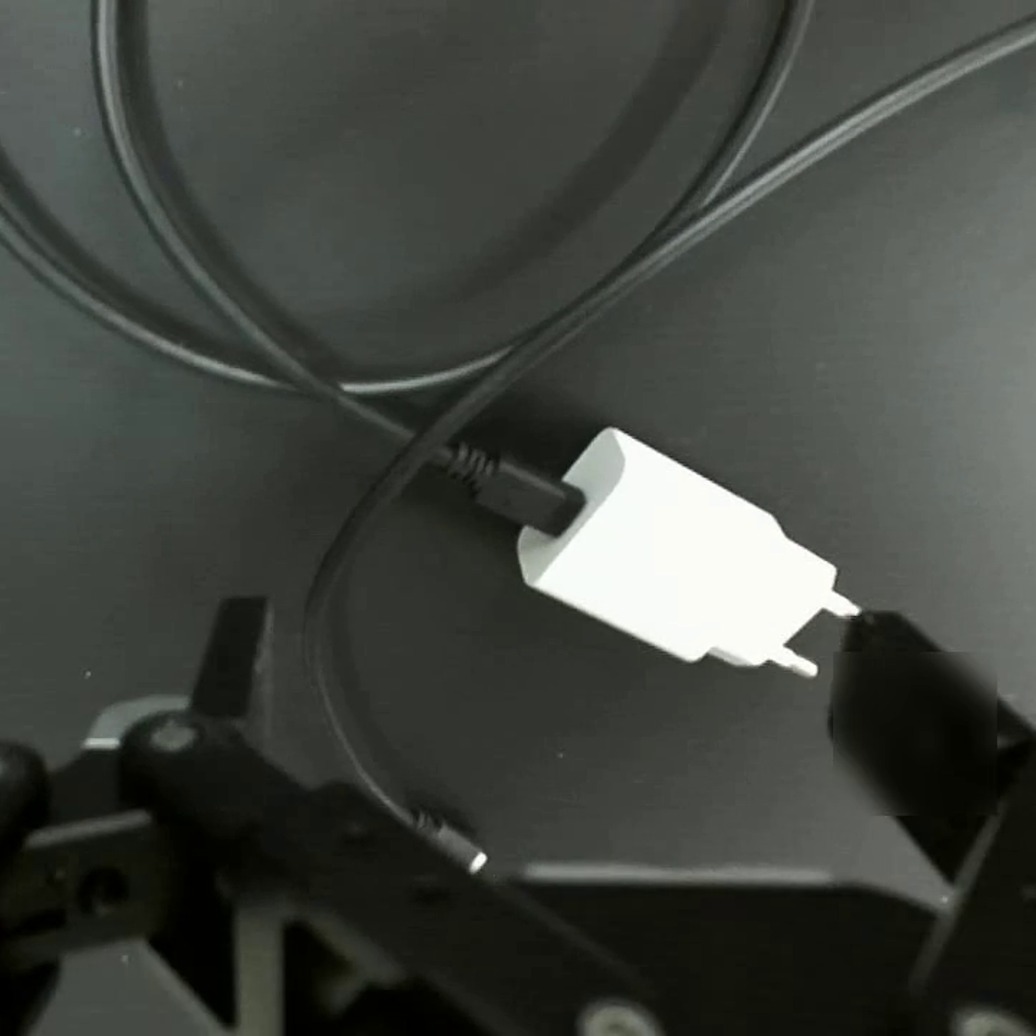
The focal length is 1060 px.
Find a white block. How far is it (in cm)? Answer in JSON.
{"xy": [679, 554], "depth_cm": 23.9}
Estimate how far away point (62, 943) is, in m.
0.114
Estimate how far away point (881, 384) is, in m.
0.244
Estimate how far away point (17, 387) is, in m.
0.234
